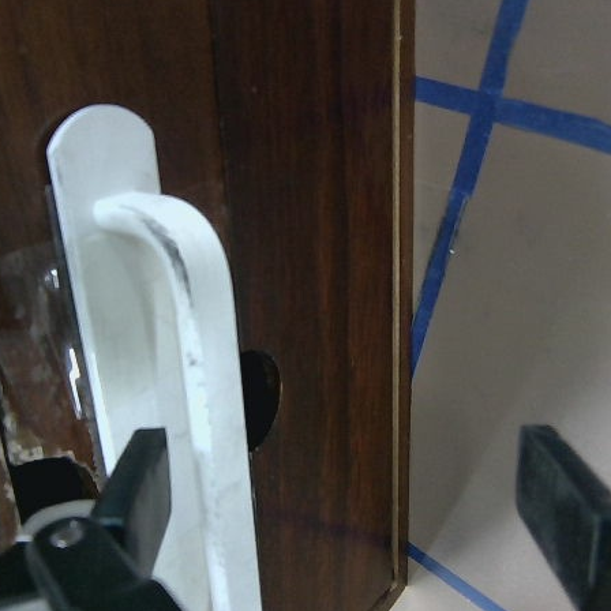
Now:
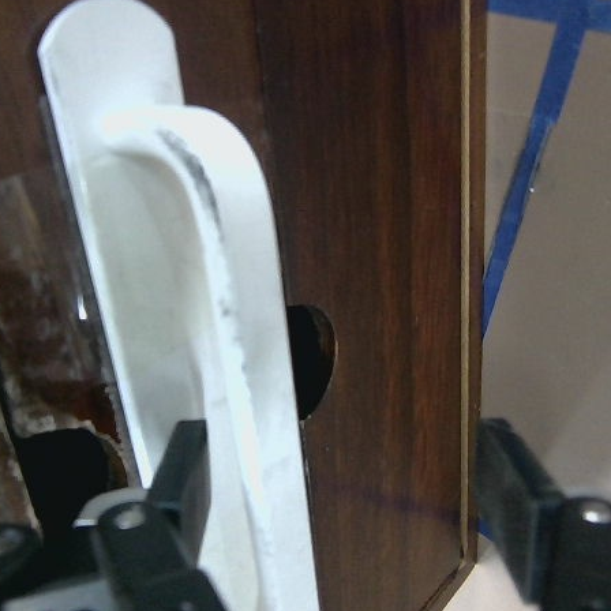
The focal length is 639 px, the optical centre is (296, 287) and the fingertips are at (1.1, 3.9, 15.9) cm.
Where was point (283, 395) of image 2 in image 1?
[237, 429]
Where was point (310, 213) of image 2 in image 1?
[261, 273]
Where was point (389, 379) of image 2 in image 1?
[327, 415]
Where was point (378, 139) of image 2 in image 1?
[320, 209]
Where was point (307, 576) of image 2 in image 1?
[253, 585]
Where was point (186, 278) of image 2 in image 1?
[157, 331]
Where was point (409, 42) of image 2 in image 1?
[348, 127]
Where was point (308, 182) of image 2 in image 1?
[260, 246]
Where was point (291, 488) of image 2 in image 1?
[241, 509]
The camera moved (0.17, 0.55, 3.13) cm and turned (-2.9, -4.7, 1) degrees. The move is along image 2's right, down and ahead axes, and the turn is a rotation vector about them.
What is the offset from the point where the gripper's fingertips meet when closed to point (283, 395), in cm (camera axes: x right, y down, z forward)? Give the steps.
Same point in image 1: (237, 429)
Lens distortion: small
Without the rotation = (237, 429) rotated by (2.9, 4.7, -1) degrees = (292, 395)
Parallax in x = 292 − 283 = 9 px, too small to triangulate
Depth by eye ≈ 13.3 cm
Right of the camera = (x − centre x) × depth / focal length = (283 − 296) × 13.3 / 639 = -0.3 cm
Down from the camera = (y − centre y) × depth / focal length = (395 − 287) × 13.3 / 639 = 2.2 cm
Offset = (right, down, depth) − fingertips = (-0.3, 2.2, 13.3) − (1.1, 3.9, 15.9) = (-1.4, -1.7, -2.6) cm
Between the fingers? no
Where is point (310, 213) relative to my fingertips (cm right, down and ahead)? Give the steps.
Same point in image 1: (261, 273)
Lens distortion: small
Without the rotation = (261, 273) rotated by (2.9, 4.7, -1) degrees = (313, 241)
Parallax in y = 241 − 213 = 28 px
Pixels from centre = 241 − 287 = -46 px
Depth = (focal length × move down − pixels from centre × move ahead) / parallax = (639 × 0.55 − (-46) × 3.13) / 28 = (351.45 − (-143.98)) / 28 = 495.43 / 28 = 17.7 cm
Right of the camera = (x − centre x) × depth / focal length = (310 − 296) × 17.7 / 639 = 0.4 cm
Down from the camera = (y − centre y) × depth / focal length = (213 − 287) × 17.7 / 639 = -2.0 cm
Offset = (right, down, depth) − fingertips = (0.4, -2.0, 17.7) − (1.1, 3.9, 15.9) = (-0.7, -5.9, 1.8) cm
Between the fingers? no
